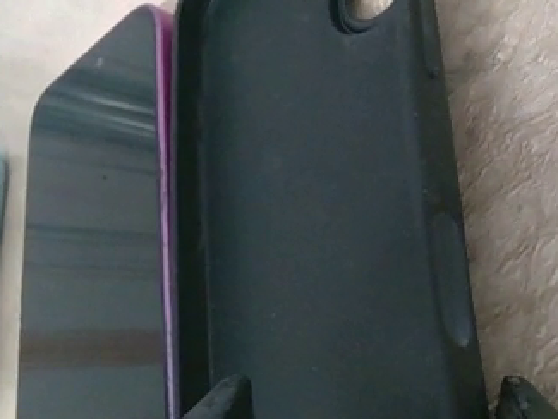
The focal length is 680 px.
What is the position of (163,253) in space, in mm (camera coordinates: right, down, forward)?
(-25, 10, 156)

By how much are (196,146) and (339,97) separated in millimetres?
46

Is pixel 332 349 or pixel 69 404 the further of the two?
pixel 69 404

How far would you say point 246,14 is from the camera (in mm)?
160

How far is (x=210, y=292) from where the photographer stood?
0.150 m

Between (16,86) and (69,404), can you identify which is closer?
(69,404)

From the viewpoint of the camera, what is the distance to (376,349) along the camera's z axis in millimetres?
110

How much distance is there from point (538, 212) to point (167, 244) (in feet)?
0.281

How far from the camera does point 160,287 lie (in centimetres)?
15.5

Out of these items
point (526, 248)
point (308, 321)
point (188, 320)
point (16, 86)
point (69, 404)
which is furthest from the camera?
point (16, 86)

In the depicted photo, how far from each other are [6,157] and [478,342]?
0.685 ft

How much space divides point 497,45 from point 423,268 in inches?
1.58

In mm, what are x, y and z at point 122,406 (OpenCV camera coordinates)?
(-34, 44, 158)

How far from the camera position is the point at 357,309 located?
0.377 feet

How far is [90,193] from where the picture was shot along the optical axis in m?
0.188

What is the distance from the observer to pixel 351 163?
0.405ft

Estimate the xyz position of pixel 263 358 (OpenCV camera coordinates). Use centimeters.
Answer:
(-0.3, 2.9, 13.3)

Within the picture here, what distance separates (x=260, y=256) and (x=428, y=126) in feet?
0.160

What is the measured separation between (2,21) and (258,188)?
20.3cm

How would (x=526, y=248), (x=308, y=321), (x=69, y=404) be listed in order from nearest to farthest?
(x=526, y=248), (x=308, y=321), (x=69, y=404)

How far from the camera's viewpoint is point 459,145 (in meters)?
0.112

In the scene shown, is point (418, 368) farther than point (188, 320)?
No

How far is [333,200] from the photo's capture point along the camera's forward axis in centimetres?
12.6
